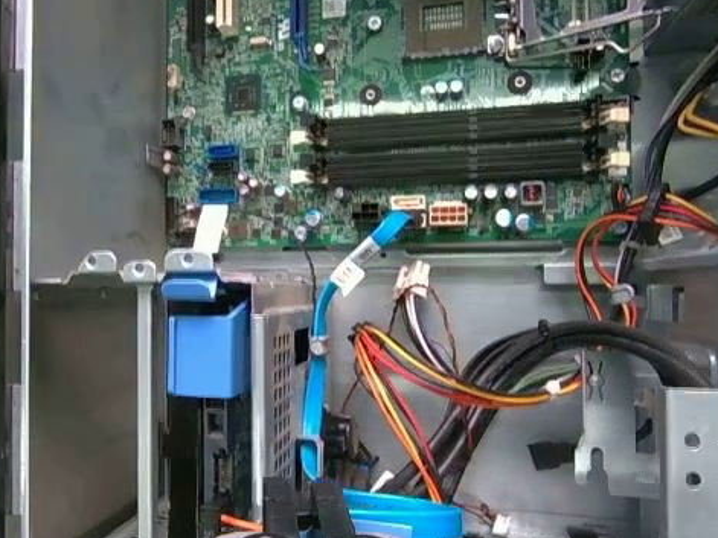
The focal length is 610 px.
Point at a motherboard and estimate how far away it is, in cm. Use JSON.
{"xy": [359, 72], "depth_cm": 32.4}
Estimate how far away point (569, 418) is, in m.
0.304
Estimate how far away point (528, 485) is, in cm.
31.0
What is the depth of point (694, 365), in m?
0.205
